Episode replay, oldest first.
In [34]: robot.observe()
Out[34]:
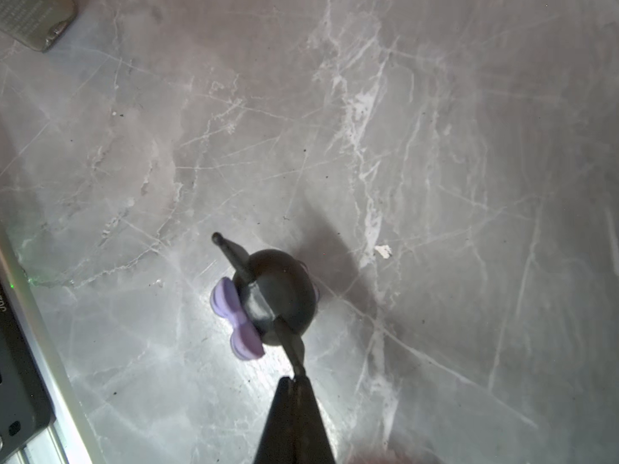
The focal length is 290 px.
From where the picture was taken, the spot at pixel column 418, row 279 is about 13.9 cm away.
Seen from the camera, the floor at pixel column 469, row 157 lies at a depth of 13.8 cm.
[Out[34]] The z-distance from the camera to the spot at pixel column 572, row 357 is 12.7 cm.
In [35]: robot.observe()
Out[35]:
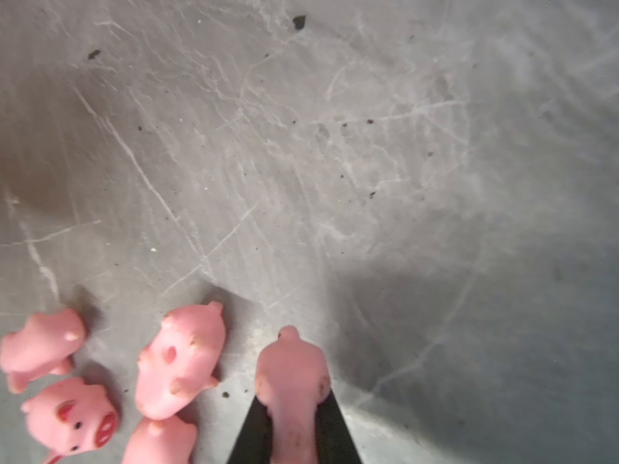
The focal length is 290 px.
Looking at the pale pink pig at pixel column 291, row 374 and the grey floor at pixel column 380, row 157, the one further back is the grey floor.
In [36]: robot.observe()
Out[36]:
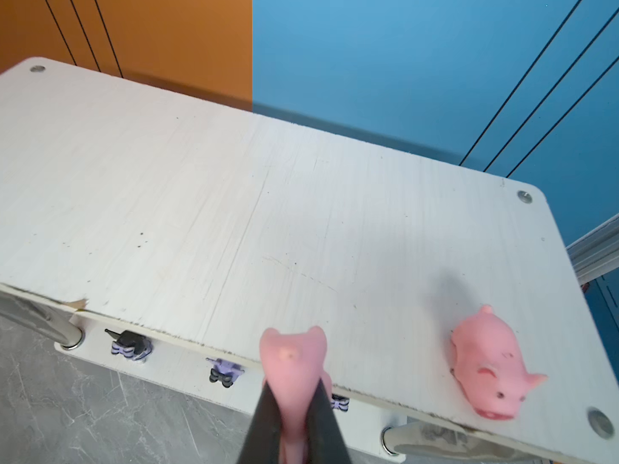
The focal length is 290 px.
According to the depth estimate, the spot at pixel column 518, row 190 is 26.2 cm from the camera.
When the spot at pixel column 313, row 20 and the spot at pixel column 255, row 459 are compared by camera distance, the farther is the spot at pixel column 313, row 20.
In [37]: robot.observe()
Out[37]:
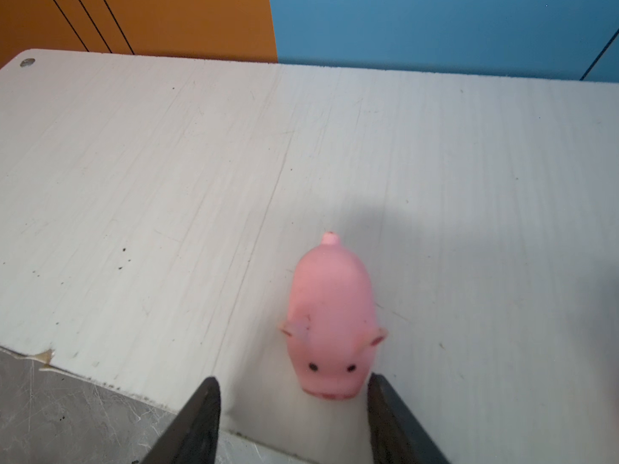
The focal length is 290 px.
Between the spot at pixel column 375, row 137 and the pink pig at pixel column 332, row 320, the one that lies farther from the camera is the spot at pixel column 375, row 137.
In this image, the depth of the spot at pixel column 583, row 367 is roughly 10.2 cm.
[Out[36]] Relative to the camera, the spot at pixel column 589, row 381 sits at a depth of 17.6 cm.
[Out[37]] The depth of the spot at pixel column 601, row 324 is 10.8 cm.
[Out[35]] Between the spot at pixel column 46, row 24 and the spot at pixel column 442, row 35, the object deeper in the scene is the spot at pixel column 46, row 24.
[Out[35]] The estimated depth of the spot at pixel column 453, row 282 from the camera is 11.5 cm.
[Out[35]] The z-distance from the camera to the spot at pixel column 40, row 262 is 18.7 cm.
